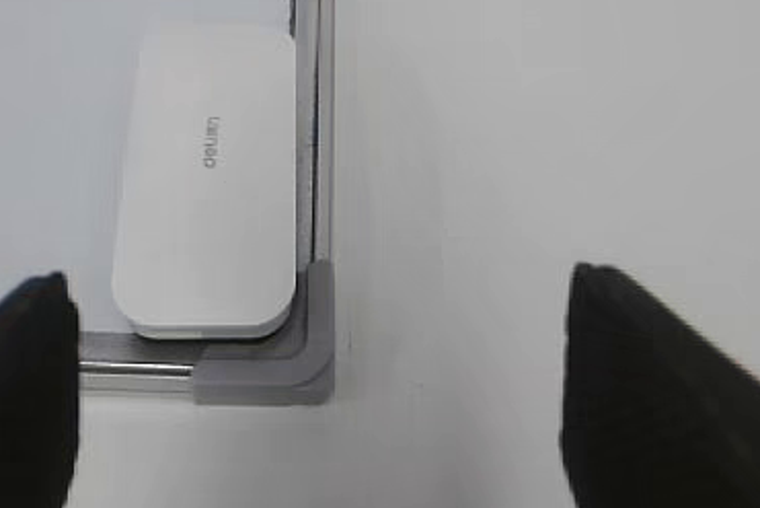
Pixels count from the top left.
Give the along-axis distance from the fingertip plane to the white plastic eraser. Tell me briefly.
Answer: 9.1in or so.
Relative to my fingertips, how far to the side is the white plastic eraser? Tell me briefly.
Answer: 1.5in left or so.
